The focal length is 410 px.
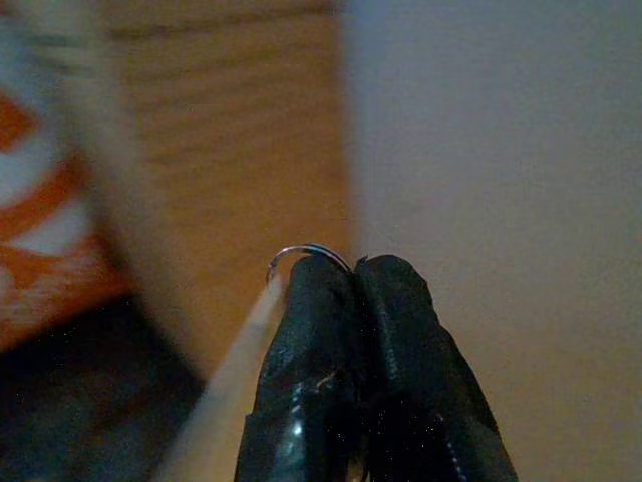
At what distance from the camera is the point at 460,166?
12.79 inches

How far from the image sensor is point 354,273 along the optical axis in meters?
0.091

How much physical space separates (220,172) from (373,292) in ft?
0.637

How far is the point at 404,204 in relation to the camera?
0.380 m

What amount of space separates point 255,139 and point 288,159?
32 mm

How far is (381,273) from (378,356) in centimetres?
2.0

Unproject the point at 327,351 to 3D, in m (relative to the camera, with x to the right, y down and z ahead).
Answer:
(0.002, 0.017, 0.061)

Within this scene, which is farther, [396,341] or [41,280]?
[41,280]

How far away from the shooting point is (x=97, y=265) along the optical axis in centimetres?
42.1

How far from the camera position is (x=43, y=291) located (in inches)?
15.52

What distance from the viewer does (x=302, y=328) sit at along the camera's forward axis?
0.065 m

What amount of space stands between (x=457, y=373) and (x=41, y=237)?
0.421 metres

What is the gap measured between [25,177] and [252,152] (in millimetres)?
234

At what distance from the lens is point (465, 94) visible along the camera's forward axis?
29.6cm

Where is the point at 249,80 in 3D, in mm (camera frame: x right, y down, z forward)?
(-41, -95, 242)

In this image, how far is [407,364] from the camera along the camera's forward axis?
62 mm

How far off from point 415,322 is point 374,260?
0.074 feet

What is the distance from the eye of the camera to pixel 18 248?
14.47 inches

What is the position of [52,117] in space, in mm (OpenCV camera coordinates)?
(-234, -108, 358)

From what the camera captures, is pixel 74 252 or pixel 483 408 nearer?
pixel 483 408
